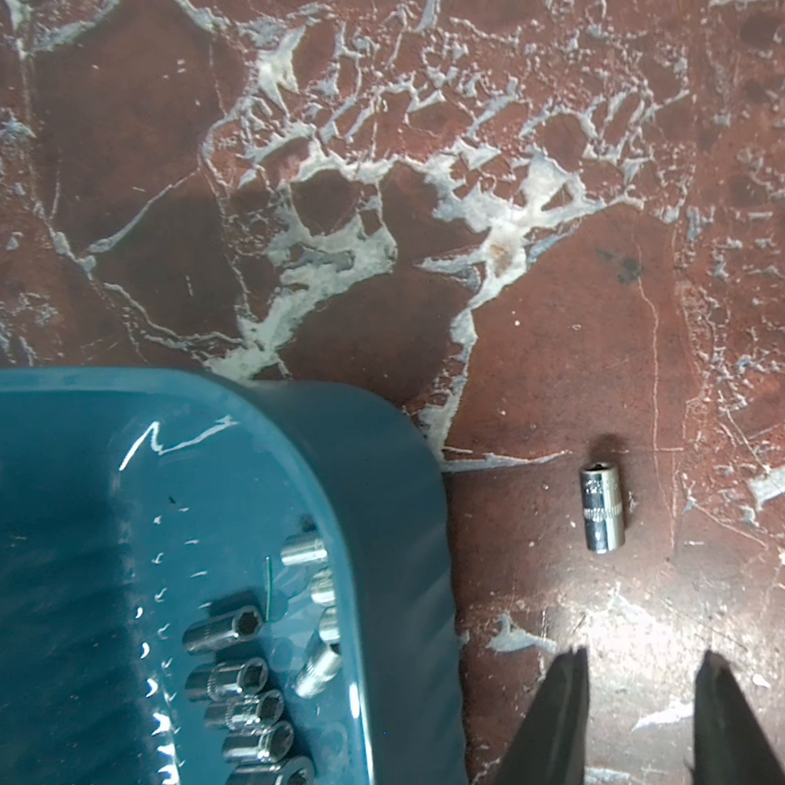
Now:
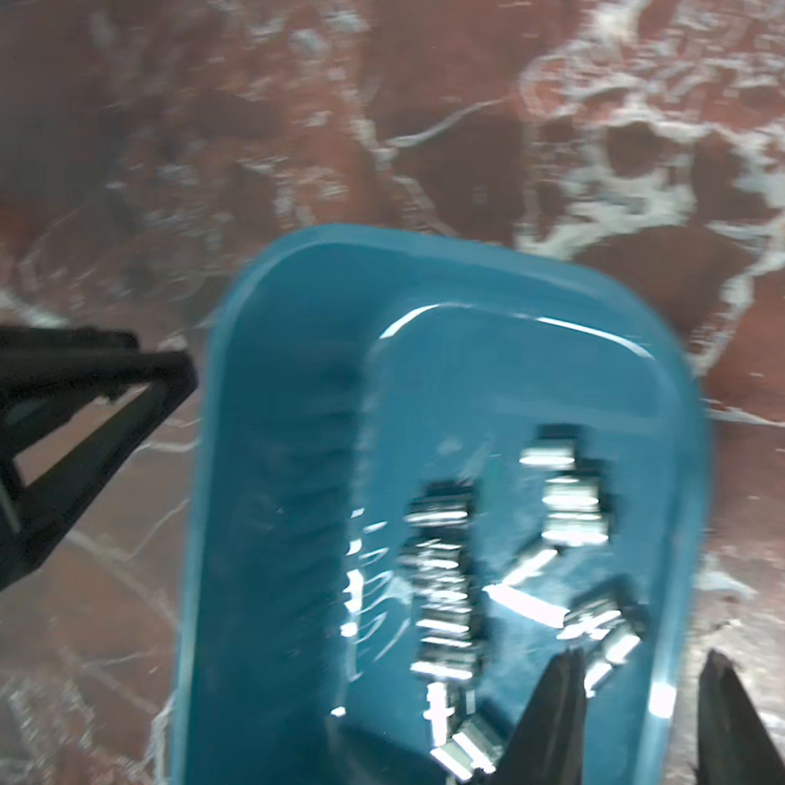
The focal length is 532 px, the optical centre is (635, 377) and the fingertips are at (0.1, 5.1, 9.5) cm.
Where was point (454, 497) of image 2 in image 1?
[227, 615]
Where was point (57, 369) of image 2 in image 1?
out of view
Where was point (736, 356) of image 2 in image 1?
[479, 398]
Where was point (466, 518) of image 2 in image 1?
[244, 634]
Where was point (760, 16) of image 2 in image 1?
[416, 29]
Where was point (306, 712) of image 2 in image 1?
out of view
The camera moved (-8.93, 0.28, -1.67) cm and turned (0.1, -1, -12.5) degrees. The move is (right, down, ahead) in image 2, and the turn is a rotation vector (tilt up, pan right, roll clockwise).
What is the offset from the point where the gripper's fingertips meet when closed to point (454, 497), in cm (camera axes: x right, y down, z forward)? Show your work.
Match in image 1: (227, 615)
Lens distortion: small
Without the rotation = (227, 615) rotated by (-0.1, 1, 12.5) degrees = (200, 521)
Shift in x = 200 - 454 = -254 px
Pixels from centre = 200 - 635 = -435 px
Depth = (focal length * move right - pixels from centre * move ahead) / shift = (532 * (-8.93) - (-435) * (-1.67)) / (-254) = (-4750.76 - 726.45) / (-254) = -5477.21 / (-254) = 21.6 cm
Right of the camera ≈ -7.3 cm
Down from the camera ≈ 4.6 cm
From the fingertips = (right, down, depth) - fingertips = (-7.3, 4.6, 21.6) - (0.1, 5.1, 9.5) = (-7.4, -0.5, 12.1) cm
Would closing now pinch that exact spot? no
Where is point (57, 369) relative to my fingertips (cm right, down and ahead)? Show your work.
Match in image 1: out of view, so can't triangulate
Depth by eye ≈ 16.8 cm
Right of the camera ≈ -18.4 cm
Down from the camera ≈ -0.2 cm
From the fingertips = (right, down, depth) - fingertips = (-18.4, -0.2, 16.8) - (0.1, 5.1, 9.5) = (-18.5, -5.3, 7.3) cm
Would closing now pinch that exact spot? no
